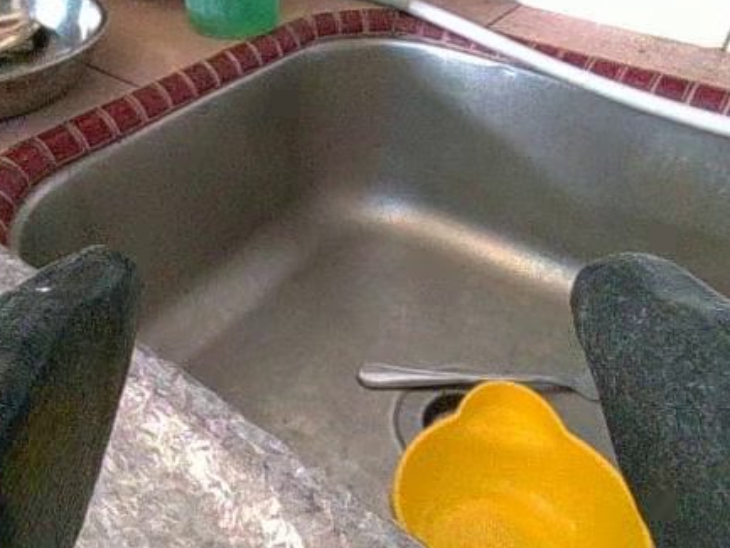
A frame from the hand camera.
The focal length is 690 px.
Estimate the camera's range to pixel [528, 319]. Report lengths in inches.
18 inches
Say the depth of pixel [365, 49]. Report lengths in inches.
18 inches
Which is nearer to us in this shot, pixel [584, 198] or the yellow cup at [526, 520]? If something is missing from the image, reply null.
The yellow cup at [526, 520]
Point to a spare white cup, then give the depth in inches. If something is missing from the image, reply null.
null
